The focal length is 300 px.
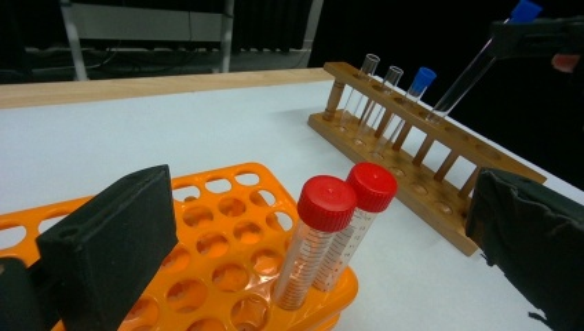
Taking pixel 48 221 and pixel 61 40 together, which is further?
pixel 61 40

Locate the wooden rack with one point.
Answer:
[426,162]

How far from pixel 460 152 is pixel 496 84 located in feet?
2.694

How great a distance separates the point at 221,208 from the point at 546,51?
0.843ft

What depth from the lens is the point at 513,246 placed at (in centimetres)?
6.9

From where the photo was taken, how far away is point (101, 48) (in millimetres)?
1810

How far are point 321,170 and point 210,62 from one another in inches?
77.61

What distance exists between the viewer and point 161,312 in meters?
0.134

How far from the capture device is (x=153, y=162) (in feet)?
0.925

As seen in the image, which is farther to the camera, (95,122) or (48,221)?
(95,122)

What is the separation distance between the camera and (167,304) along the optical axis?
0.452 ft

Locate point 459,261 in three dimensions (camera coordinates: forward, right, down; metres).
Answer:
(0.266, 0.149, 0.085)

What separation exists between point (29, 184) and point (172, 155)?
11.1 centimetres

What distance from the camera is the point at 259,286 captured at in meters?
0.155

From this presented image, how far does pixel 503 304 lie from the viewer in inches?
9.44

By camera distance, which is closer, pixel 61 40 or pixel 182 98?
pixel 182 98

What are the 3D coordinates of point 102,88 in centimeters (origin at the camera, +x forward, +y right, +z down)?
(39.9, -25.5, -10.4)

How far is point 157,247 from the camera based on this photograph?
0.253 ft
